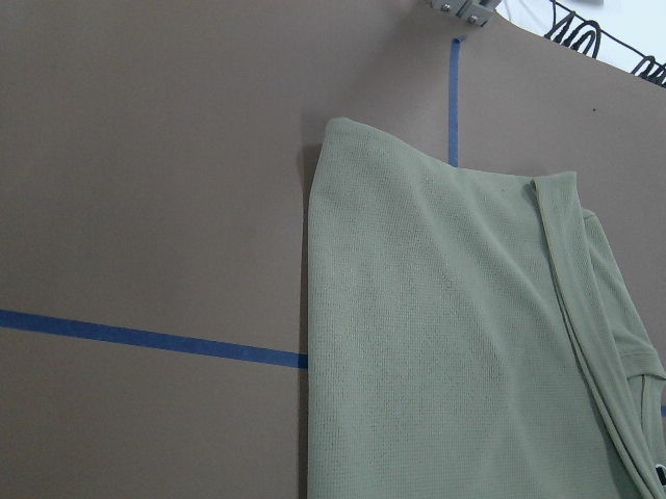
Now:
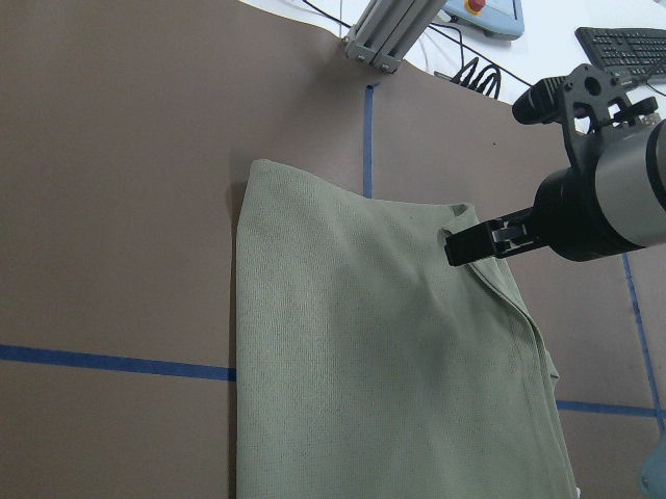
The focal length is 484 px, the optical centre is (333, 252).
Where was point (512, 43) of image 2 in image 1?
[605, 1]
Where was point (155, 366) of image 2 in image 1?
[220, 348]
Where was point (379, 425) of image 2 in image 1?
[464, 426]
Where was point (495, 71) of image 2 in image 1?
[593, 28]
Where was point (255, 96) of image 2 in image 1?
[330, 47]
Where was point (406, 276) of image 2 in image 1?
[495, 256]
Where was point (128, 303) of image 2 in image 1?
[191, 276]
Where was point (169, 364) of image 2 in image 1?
[235, 346]
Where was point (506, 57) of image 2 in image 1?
[598, 15]
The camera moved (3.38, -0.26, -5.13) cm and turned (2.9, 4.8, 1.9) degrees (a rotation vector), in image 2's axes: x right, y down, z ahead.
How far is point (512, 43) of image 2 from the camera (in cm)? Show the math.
In image 1: (605, 1)
Lens distortion: small
Without the rotation = (605, 1) rotated by (-2.9, -4.8, -1.9) degrees = (541, 33)
Shift in x = 541 − 512 = 29 px
Pixels from centre = 541 − 333 = 208 px
Depth = (focal length × move right − pixels from centre × move ahead) / shift = (484 × 3.38 − 208 × (-5.13)) / 29 = (1635.92 − (-1067.04)) / 29 = 2702.96 / 29 = 93.2 cm
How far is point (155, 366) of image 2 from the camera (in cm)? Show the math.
In image 1: (220, 348)
Lens distortion: small
Without the rotation = (220, 348) rotated by (-2.9, -4.8, -1.9) degrees = (178, 381)
Shift in x = 178 − 155 = 23 px
Pixels from centre = 178 − 333 = -155 px
Depth = (focal length × move right − pixels from centre × move ahead) / shift = (484 × 3.38 − (-155) × (-5.13)) / 23 = (1635.92 − 795.15) / 23 = 840.77 / 23 = 36.6 cm
